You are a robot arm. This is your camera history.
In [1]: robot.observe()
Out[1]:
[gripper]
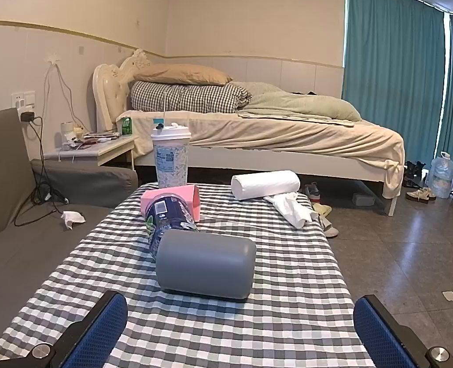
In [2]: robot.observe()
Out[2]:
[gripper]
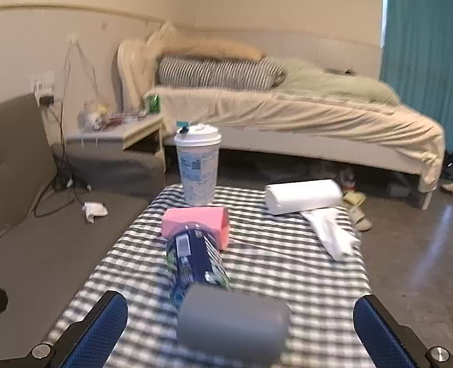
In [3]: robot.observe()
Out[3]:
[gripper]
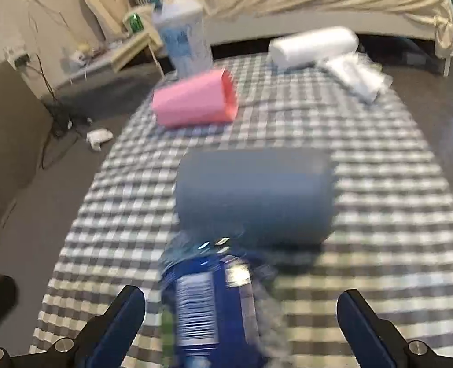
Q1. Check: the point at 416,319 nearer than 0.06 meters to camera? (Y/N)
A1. N

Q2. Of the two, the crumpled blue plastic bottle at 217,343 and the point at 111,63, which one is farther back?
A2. point at 111,63

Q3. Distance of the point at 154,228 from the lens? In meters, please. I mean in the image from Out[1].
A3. 0.338

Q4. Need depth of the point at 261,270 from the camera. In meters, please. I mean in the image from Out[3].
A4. 0.132

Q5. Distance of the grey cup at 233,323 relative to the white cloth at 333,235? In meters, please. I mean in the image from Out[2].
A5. 0.253

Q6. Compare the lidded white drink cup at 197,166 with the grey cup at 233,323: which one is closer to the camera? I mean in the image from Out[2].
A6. grey cup

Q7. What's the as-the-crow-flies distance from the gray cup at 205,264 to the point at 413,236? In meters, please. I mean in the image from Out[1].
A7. 1.715

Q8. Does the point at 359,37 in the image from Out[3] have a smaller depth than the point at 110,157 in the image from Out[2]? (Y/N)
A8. N

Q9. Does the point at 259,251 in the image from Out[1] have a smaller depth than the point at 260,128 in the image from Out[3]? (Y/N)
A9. N

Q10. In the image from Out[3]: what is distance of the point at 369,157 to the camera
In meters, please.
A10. 0.238

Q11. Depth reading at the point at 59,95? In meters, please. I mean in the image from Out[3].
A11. 0.924

